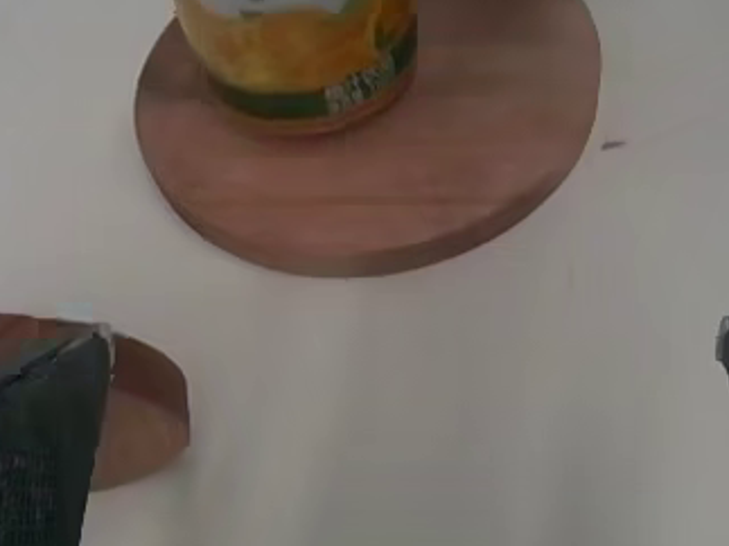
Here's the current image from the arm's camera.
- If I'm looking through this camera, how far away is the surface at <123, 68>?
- 11.7 in.
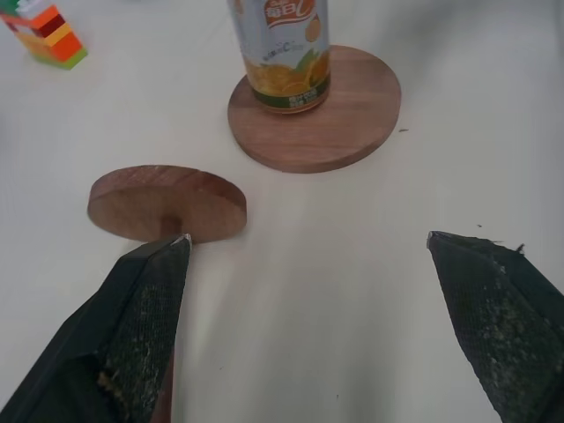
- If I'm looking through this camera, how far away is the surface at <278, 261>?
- 8.7 in.
